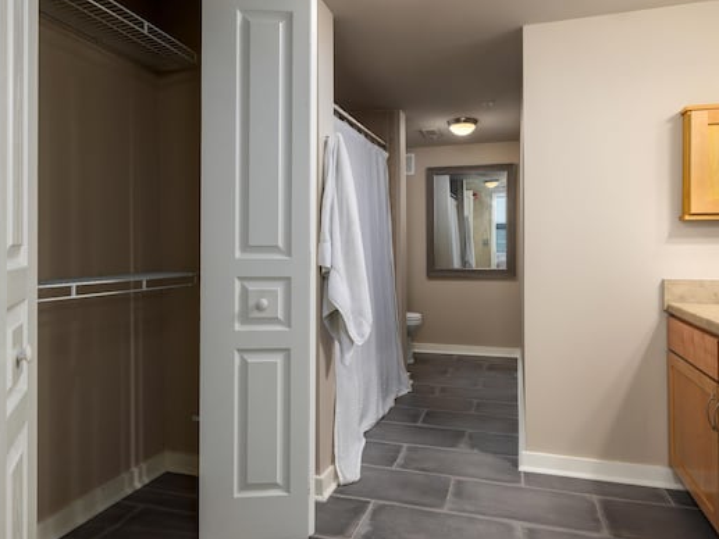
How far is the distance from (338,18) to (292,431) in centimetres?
207

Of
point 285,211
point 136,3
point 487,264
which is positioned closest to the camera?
point 285,211

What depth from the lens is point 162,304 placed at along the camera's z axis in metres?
2.47

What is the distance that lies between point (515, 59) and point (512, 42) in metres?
0.26

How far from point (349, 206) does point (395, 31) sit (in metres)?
1.10

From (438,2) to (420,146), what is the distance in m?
3.06

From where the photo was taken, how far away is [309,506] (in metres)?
1.88

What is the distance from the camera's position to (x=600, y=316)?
2407 millimetres

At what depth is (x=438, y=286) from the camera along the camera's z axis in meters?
5.32

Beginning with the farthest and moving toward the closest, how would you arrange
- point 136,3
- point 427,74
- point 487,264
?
point 487,264
point 427,74
point 136,3

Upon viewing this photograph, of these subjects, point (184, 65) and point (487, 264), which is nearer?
point (184, 65)

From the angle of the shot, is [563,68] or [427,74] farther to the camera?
[427,74]

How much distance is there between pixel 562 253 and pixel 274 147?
5.17ft

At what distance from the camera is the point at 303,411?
1.85 meters

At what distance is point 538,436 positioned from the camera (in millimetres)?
2504

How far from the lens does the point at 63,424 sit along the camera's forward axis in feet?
6.64

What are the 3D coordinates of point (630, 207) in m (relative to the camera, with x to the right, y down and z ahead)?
(1.38, -0.31, 2.34)

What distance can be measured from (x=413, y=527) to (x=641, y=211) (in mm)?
1847

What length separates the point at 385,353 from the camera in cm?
345

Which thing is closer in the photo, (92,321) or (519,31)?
(92,321)

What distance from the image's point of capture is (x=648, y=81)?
90.0 inches

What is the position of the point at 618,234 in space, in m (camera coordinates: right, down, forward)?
(1.33, -0.18, 2.36)

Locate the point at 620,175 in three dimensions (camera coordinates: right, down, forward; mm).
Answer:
(1333, -478, 2344)
